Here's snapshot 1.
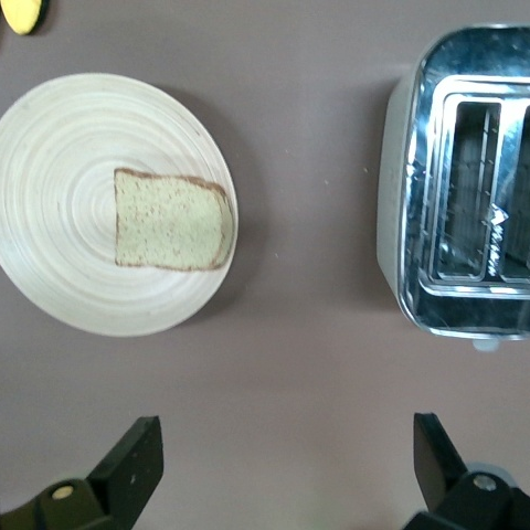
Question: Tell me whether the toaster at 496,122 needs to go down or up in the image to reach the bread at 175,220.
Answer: down

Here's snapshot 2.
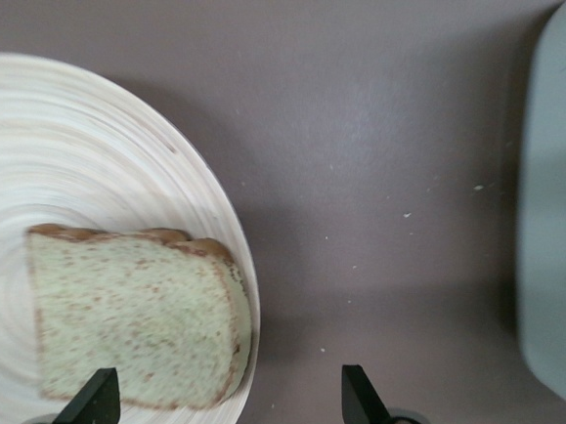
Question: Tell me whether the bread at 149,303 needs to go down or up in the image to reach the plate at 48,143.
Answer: up

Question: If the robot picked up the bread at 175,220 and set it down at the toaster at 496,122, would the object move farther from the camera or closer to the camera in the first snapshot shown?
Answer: closer

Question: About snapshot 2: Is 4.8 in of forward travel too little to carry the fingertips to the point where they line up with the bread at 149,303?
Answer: no

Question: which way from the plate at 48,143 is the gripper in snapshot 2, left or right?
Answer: right

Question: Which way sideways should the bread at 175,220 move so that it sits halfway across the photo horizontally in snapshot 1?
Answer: right

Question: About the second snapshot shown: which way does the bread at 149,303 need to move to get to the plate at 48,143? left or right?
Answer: left

